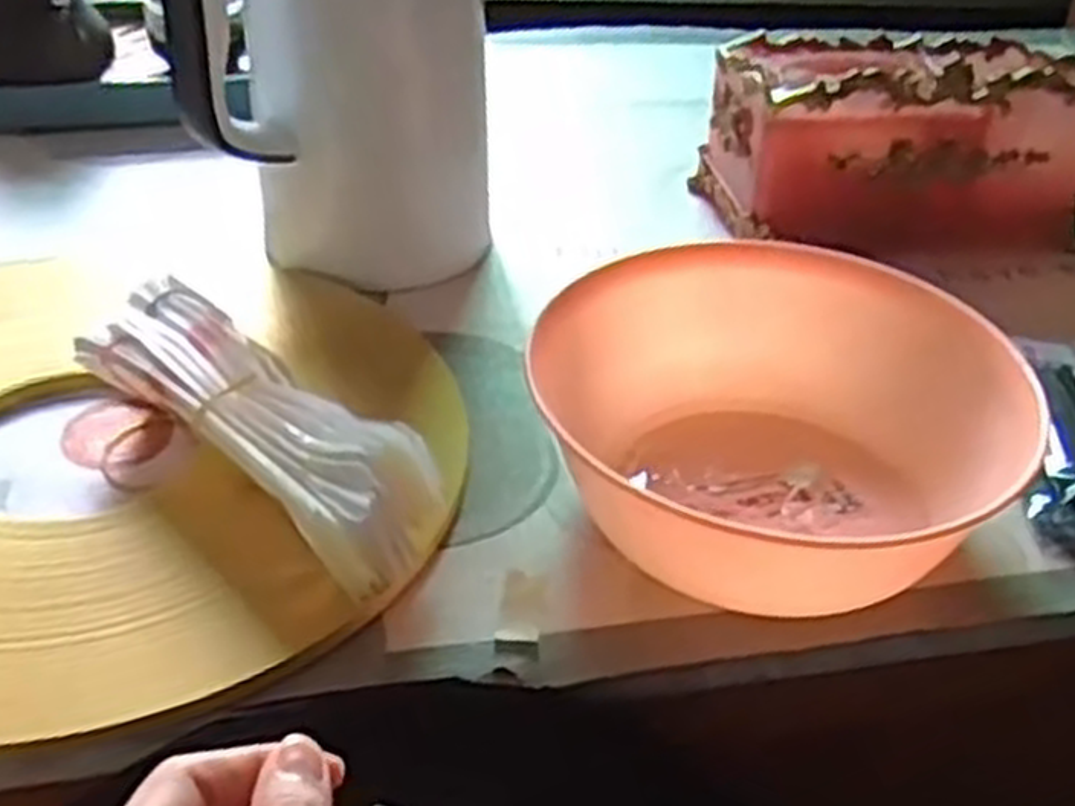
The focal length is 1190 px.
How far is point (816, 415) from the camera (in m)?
0.56
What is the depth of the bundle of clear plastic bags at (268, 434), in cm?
55.5
